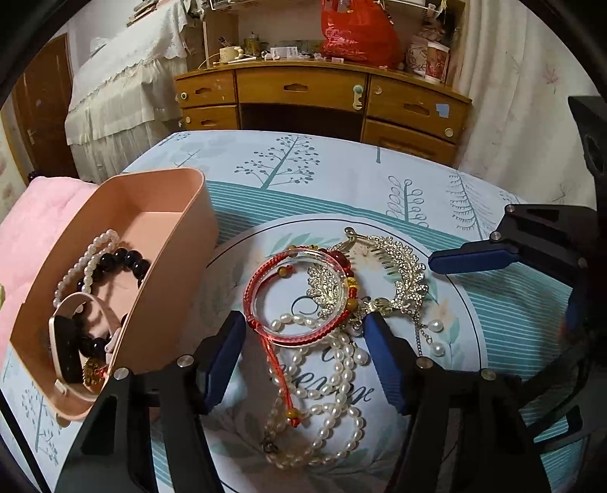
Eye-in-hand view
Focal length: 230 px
Could you figure out which of point (274, 270) and point (180, 87) is farther away? Reply in plain English.
Looks like point (180, 87).
Is point (463, 270) in front of point (392, 203), as seen from the camera?
Yep.
Is point (404, 180) at a shallower depth than point (213, 104)?
Yep.
What's the depth to point (200, 74) (cm)? Reply in plain English.
I'd estimate 67.0 centimetres.
